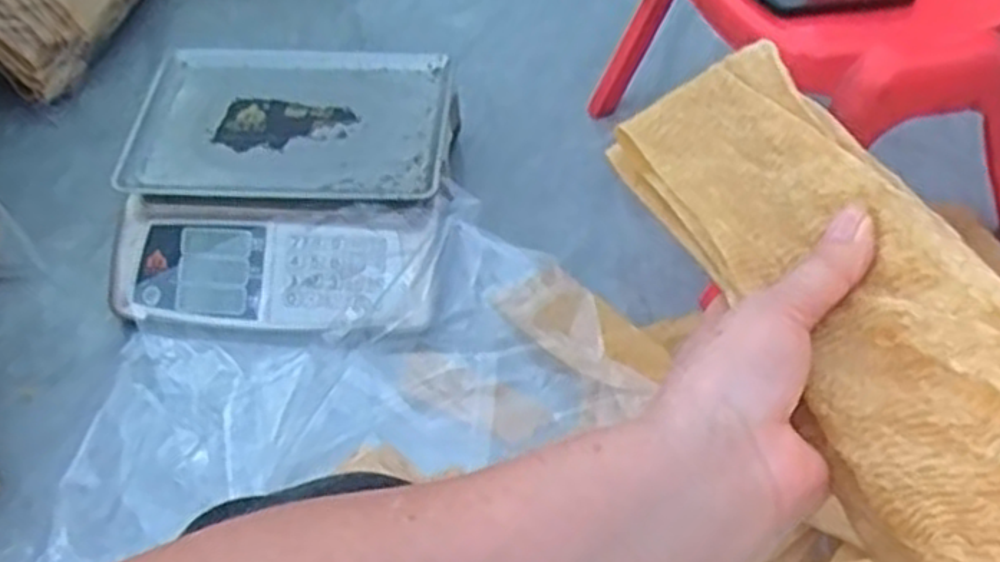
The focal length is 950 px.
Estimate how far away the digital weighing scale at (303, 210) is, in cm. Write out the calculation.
Endpoints: (113, 183), (445, 183)
Actual size ≈ 36.4 cm
Size in pixels = 445 - 113 = 332 px
Depth = focal length × actual size / size in pixels = 950 × 36.4 / 332 = 104.2 cm
